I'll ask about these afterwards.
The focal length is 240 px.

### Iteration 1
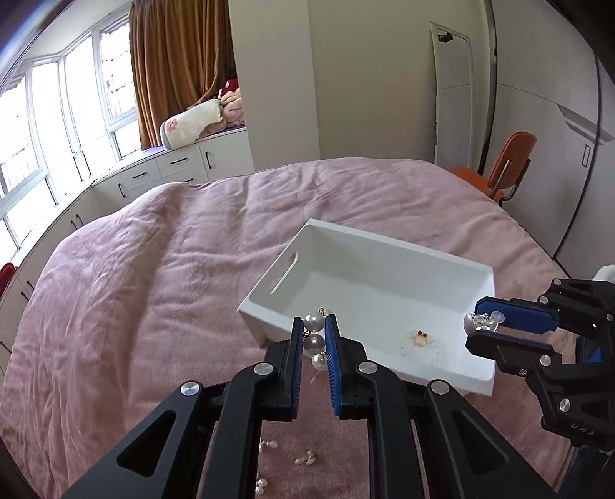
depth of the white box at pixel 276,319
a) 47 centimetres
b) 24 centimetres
b


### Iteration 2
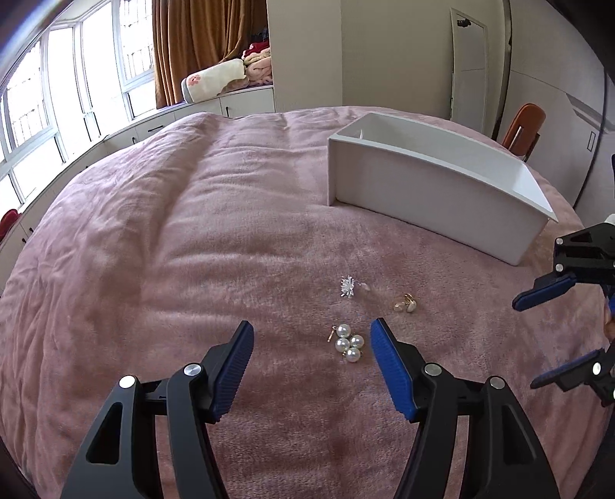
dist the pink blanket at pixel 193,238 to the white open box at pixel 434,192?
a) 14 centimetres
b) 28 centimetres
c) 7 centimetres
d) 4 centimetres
b

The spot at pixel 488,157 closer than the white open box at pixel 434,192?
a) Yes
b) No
b

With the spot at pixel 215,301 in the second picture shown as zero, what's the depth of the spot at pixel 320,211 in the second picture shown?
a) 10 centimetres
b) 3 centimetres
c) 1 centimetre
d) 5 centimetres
a


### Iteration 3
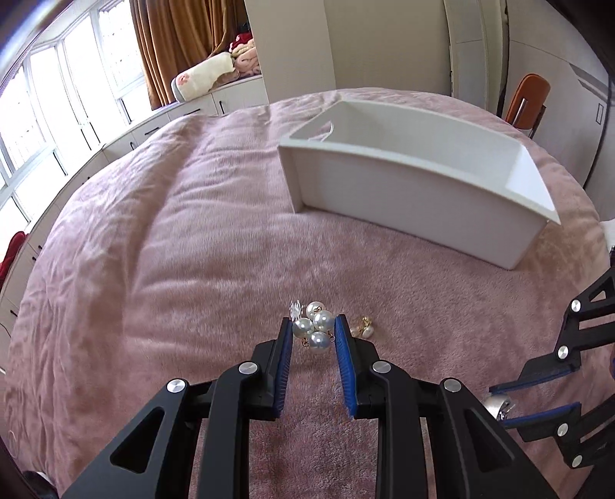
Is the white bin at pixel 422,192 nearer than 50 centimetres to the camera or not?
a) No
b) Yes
b

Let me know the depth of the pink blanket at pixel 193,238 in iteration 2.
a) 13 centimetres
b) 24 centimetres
b


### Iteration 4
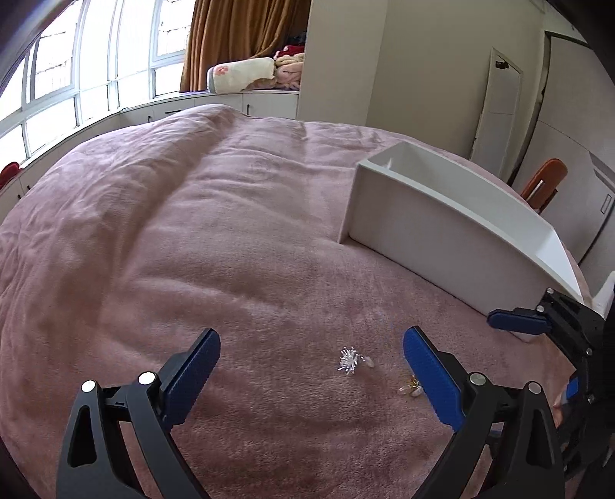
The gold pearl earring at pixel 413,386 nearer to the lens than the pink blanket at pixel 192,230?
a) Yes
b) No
a

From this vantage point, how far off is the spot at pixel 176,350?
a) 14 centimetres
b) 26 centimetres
a

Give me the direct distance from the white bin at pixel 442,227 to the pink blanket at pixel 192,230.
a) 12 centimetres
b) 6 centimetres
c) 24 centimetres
c

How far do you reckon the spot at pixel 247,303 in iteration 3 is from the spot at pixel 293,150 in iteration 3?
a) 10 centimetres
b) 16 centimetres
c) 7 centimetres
b

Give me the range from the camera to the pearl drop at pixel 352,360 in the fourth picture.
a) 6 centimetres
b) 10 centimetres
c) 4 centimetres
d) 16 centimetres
d

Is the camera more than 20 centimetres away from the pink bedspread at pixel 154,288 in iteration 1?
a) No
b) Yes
b

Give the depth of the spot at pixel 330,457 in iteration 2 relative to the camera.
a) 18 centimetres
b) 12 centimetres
b

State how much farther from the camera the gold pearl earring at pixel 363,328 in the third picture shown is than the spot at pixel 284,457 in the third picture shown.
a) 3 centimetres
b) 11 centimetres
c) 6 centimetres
c

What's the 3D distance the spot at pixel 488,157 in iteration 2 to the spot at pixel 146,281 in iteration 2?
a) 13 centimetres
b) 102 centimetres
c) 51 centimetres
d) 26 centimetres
c

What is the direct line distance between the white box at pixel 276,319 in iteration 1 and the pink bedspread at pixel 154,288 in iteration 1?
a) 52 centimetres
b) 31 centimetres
b

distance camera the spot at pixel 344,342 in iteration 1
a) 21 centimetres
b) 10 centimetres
b

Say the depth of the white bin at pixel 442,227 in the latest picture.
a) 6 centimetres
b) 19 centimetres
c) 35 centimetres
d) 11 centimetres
b

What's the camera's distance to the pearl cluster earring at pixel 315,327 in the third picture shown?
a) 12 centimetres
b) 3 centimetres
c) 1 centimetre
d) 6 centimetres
a

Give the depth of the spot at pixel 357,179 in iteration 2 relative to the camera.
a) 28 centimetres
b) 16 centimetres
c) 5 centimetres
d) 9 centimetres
a

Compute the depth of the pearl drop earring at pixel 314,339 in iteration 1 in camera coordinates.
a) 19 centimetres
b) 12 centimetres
b

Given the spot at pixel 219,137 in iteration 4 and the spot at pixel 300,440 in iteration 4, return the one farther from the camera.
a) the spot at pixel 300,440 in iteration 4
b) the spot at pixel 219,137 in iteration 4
b

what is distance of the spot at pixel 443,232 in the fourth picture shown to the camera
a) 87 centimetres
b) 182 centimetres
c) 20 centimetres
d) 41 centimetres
c

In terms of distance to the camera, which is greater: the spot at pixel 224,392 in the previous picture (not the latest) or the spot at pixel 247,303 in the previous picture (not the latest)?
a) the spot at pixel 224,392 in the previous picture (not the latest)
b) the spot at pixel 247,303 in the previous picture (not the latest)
b

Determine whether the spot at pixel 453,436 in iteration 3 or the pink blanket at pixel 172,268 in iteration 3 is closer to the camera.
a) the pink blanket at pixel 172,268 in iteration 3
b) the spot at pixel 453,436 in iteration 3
b

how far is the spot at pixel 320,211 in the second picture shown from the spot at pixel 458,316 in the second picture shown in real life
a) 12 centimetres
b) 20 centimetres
b

